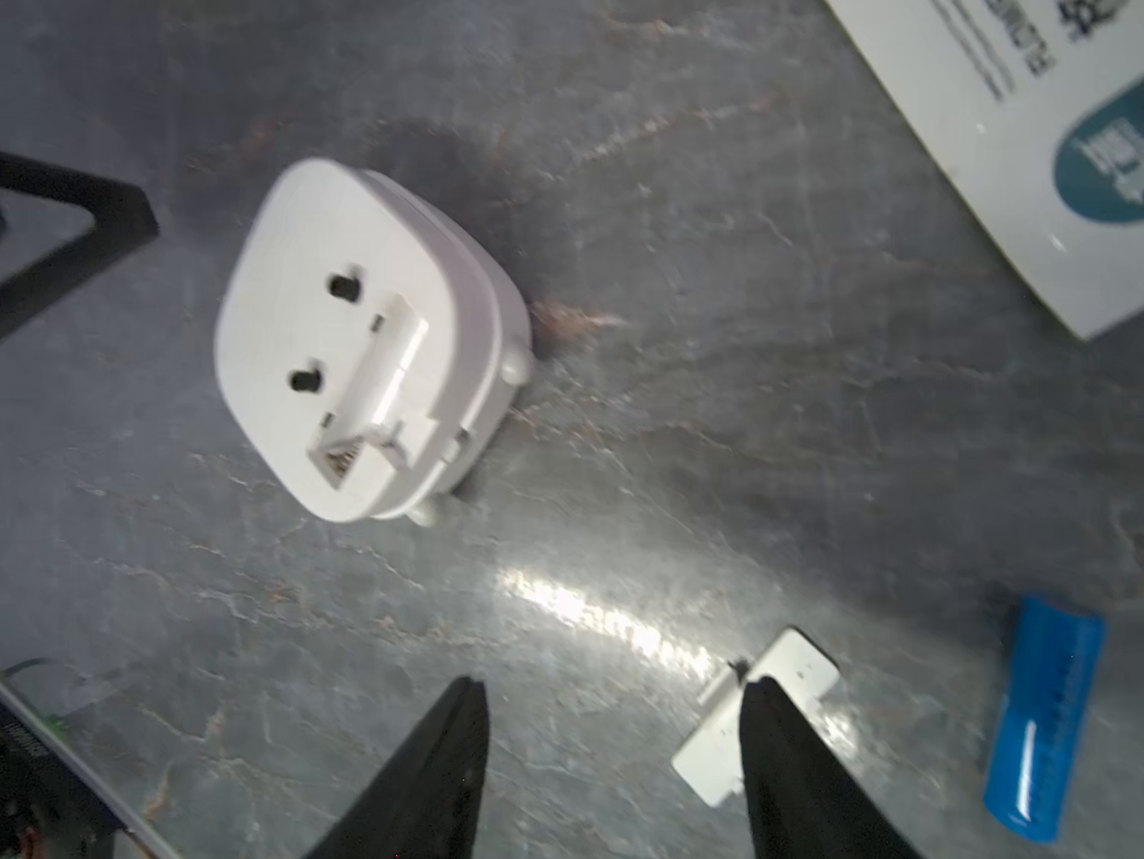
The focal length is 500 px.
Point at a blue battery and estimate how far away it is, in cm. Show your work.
Location: (1058, 634)
Opposite edges: (1013, 829), (1066, 608)
Apparent size = √((1066 - 1013)² + (829 - 608)²) = 227 px
Actual size ≈ 4.9 cm
Depth = focal length · actual size / apparent size = 500 · 4.9 / 227 = 10.8 cm
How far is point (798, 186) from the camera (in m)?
0.132
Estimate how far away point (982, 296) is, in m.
0.118
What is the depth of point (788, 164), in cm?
13.3
